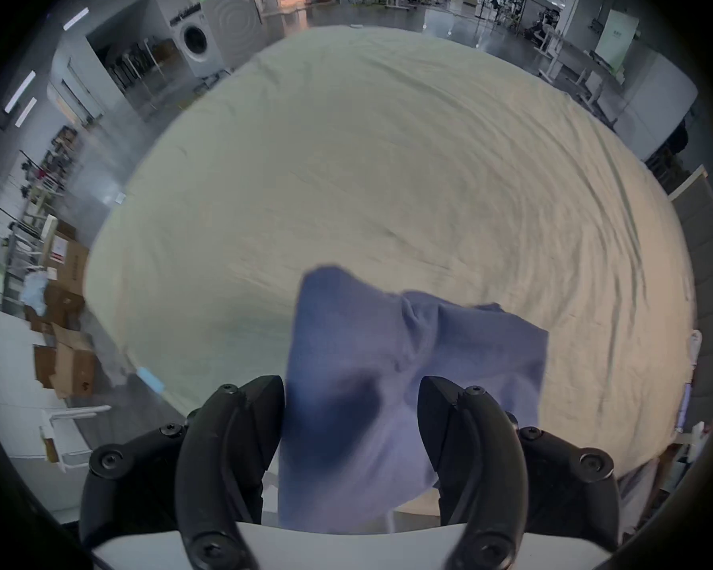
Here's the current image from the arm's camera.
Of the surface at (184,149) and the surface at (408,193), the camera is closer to the surface at (408,193).
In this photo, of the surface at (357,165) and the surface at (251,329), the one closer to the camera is the surface at (251,329).
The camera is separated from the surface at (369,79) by 0.314m.
